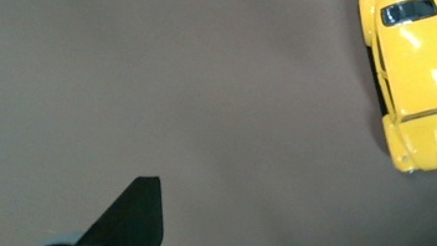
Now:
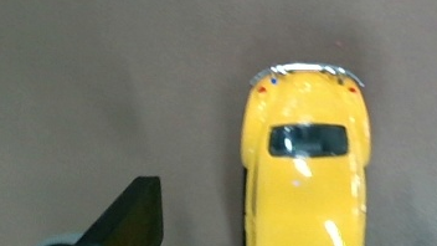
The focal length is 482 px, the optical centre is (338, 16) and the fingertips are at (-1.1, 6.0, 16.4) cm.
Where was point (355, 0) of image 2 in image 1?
out of view
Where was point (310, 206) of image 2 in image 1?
[420, 54]
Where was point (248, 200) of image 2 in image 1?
[377, 63]
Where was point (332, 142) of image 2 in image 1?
[424, 8]
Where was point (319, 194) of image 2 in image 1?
[423, 44]
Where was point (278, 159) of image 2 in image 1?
[391, 27]
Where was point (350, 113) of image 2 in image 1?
out of view
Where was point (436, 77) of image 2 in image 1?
out of view
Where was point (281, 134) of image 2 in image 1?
[388, 12]
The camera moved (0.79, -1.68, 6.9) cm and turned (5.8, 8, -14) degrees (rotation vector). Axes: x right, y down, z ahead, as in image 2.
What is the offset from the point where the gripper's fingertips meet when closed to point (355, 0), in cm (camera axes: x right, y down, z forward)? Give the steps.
Same point in image 1: out of view, so can't triangulate
Estimated depth ~ 18.9 cm
Right of the camera = (x - centre x) * depth / focal length = (355 - 338) * 18.9 / 482 = 0.7 cm
Down from the camera = (y - centre y) * depth / focal length = (0 - 16) * 18.9 / 482 = -0.6 cm
From the fingertips = (right, down, depth) - fingertips = (0.7, -0.6, 18.9) - (-1.1, 6.0, 16.4) = (1.8, -6.6, 2.5) cm
Is that point where the fingertips would close? no
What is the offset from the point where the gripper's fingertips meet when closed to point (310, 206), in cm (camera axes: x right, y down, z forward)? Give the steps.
Same point in image 1: (420, 54)
Lens distortion: small
Corrected for the turn = (420, 54) rotated by (-5.8, -8, 14) degrees = (336, 113)
Shift in y = 113 - 206 = -93 px
Pixels from centre = 113 - 16 = 97 px
Depth = (focal length * move down - pixels from centre * move ahead) / shift = (482 * (-1.68) - 97 * 6.9) / (-93) = (-809.76 - 669.3) / (-93) = -1479.06 / (-93) = 15.9 cm
Right of the camera = (x - centre x) * depth / focal length = (310 - 338) * 15.9 / 482 = -0.9 cm
Down from the camera = (y - centre y) * depth / focal length = (206 - 16) * 15.9 / 482 = 6.3 cm
From the fingertips = (right, down, depth) - fingertips = (-0.9, 6.3, 15.9) - (-1.1, 6.0, 16.4) = (0.2, 0.3, -0.5) cm
Is that point where the fingertips would close? yes
